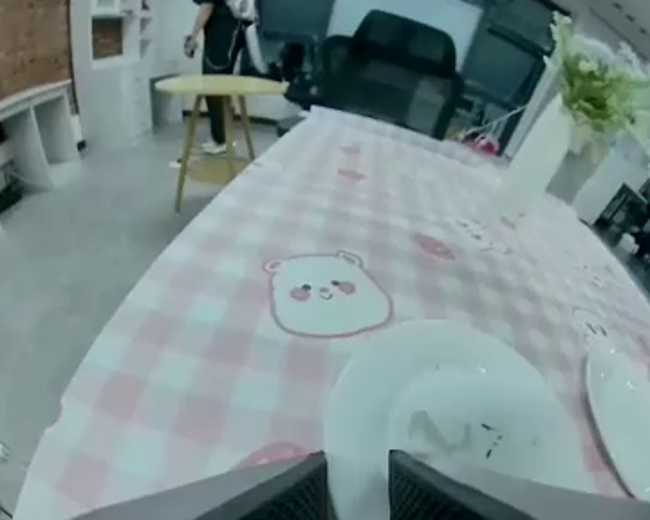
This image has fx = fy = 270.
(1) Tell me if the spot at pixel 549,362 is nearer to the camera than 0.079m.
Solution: no
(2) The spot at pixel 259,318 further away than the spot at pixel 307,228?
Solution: no
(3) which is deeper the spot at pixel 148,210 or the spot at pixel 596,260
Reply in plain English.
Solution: The spot at pixel 148,210 is further.
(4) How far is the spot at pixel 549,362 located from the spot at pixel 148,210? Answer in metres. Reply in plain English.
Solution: ~1.892m
